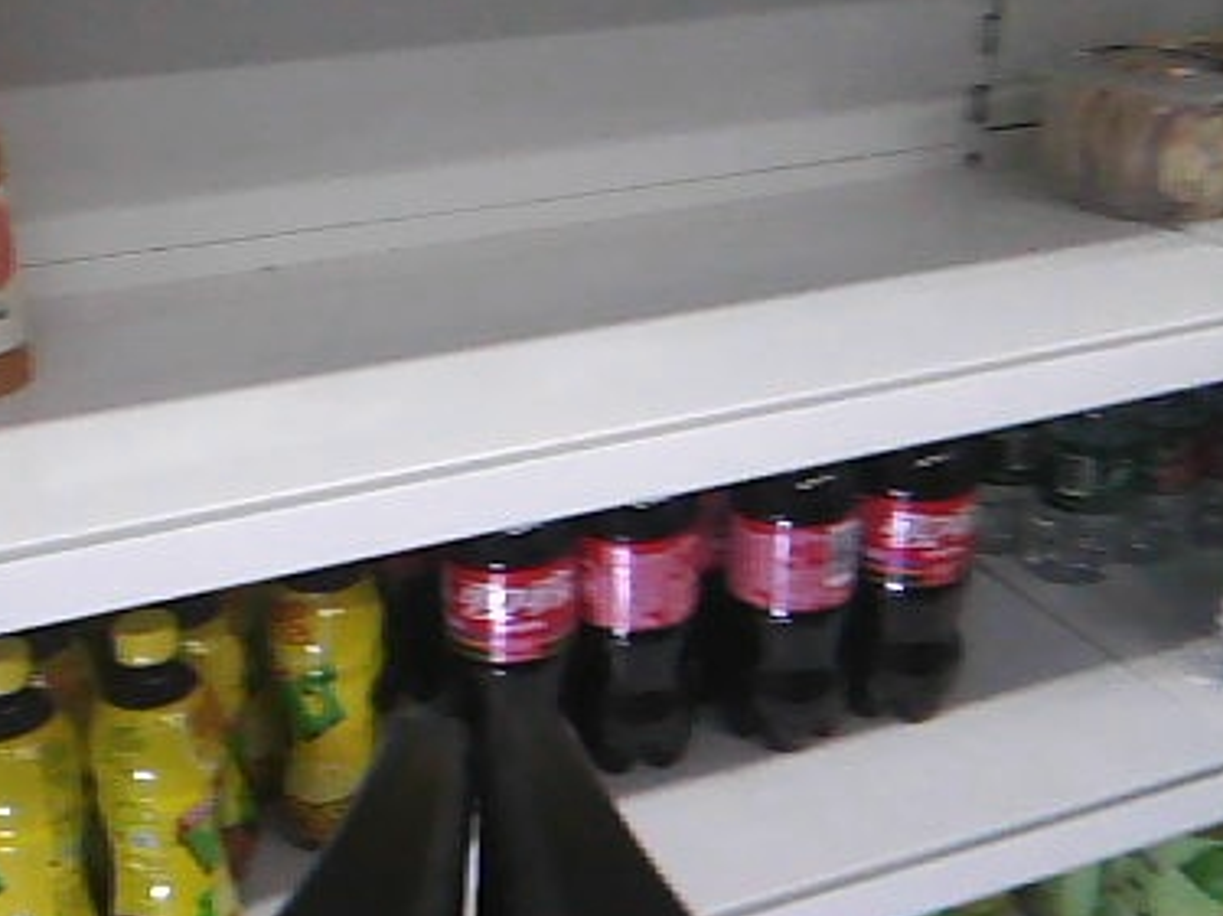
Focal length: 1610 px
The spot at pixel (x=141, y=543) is zero millimetres above the shelf.
